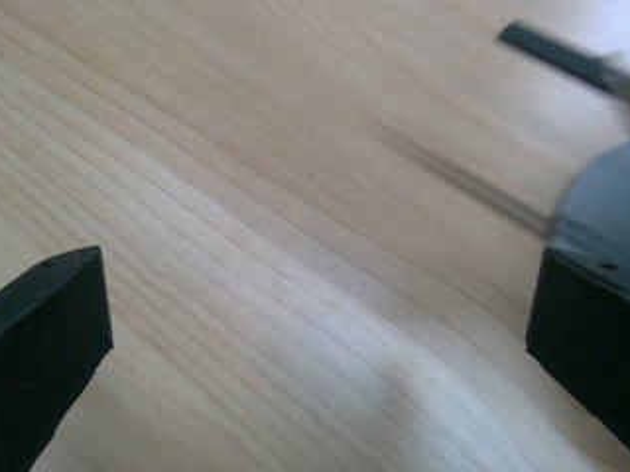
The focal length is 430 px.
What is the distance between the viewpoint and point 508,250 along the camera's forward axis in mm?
166

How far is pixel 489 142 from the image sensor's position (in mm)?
189

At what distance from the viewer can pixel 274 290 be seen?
0.150m

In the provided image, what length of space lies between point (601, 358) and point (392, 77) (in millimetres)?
155

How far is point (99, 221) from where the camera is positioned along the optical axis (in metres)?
0.155

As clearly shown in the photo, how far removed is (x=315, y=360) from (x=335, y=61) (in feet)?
0.454

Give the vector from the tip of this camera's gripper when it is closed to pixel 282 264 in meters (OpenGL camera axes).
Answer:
(-0.011, -0.002, -0.042)

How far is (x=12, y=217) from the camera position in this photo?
0.152 metres

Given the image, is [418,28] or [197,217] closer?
[197,217]

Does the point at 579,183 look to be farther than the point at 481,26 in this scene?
No

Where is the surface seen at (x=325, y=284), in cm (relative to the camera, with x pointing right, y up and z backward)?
(0.4, -1.7, -15.3)

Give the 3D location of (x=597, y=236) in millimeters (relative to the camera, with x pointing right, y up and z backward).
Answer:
(104, 0, -167)

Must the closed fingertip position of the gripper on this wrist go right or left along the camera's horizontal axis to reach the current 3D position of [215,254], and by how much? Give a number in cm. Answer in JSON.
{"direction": "left", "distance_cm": 3.6}

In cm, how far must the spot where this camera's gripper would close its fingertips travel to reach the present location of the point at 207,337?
5.1

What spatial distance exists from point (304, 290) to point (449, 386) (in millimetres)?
56

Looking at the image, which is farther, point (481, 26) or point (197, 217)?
point (481, 26)

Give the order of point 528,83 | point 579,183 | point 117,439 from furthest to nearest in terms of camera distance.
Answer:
point 528,83 > point 579,183 > point 117,439

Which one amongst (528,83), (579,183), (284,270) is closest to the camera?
(284,270)

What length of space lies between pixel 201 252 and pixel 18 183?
80mm

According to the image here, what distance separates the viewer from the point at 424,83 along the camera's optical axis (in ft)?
0.659

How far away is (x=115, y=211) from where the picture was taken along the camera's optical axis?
0.157 meters

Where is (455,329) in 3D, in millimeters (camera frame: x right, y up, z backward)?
(48, -32, -150)

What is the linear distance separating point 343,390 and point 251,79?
139 millimetres

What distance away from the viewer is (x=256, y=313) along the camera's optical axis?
146 mm

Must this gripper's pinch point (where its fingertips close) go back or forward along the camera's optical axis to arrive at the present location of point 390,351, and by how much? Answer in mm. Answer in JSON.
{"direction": "forward", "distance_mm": 32}

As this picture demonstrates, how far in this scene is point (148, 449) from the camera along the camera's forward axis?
12.4cm

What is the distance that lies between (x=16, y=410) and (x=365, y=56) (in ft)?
0.647
